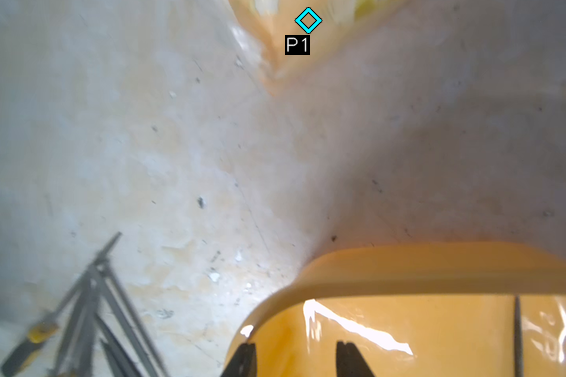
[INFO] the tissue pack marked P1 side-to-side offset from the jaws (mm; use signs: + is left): -7
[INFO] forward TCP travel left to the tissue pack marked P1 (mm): 57
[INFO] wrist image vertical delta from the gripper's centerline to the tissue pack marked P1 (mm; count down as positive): -102
